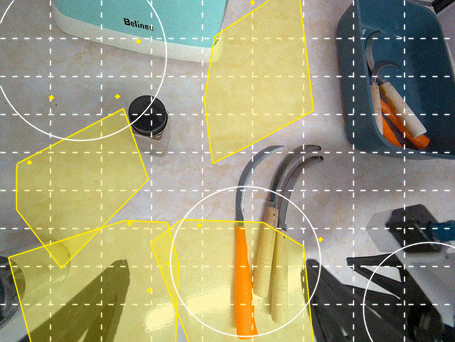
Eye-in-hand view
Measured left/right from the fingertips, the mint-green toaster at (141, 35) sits 11 centimetres left.
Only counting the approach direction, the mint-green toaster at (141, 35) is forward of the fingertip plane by 30 centimetres.
